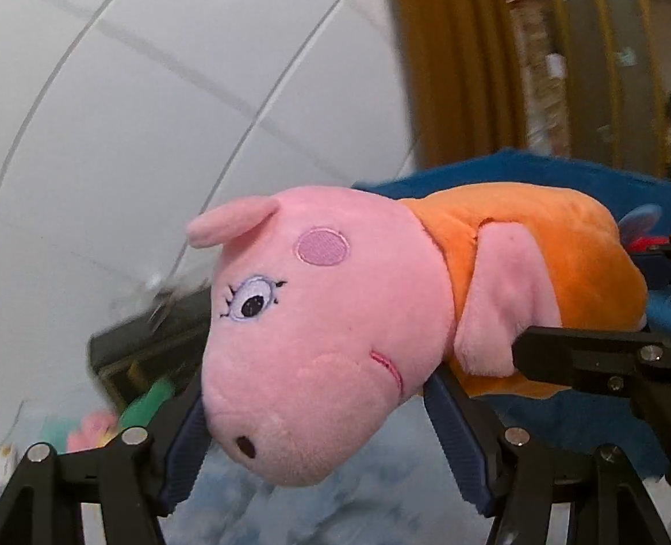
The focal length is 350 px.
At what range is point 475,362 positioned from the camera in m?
0.104

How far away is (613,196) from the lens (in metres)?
0.468

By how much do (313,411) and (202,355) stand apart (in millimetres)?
451

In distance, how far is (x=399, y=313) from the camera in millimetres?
101

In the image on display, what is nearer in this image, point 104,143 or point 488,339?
point 488,339

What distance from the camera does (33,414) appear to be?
0.506 meters

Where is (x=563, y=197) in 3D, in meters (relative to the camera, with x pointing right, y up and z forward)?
(0.090, 0.029, 0.116)

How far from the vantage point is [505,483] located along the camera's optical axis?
0.222 ft

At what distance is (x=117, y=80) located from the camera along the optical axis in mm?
478

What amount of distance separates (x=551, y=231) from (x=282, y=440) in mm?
110

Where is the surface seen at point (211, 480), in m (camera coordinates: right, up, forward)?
(-0.173, -0.297, 0.419)

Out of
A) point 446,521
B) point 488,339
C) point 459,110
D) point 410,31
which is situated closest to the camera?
point 488,339

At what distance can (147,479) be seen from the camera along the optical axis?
0.202 ft

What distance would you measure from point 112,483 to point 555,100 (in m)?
1.470

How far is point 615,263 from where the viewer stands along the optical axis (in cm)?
10.5

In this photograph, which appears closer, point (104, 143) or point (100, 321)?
point (104, 143)

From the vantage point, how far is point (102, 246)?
1.815 feet

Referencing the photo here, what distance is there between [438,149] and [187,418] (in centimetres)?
88.9

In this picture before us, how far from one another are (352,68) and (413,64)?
0.165 meters

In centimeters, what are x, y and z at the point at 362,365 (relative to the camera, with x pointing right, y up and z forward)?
(0.7, -2.5, 9.2)

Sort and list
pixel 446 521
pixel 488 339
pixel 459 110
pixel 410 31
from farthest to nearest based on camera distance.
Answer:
pixel 459 110
pixel 410 31
pixel 446 521
pixel 488 339

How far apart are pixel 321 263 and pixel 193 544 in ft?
1.463

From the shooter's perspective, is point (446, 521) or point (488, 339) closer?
point (488, 339)
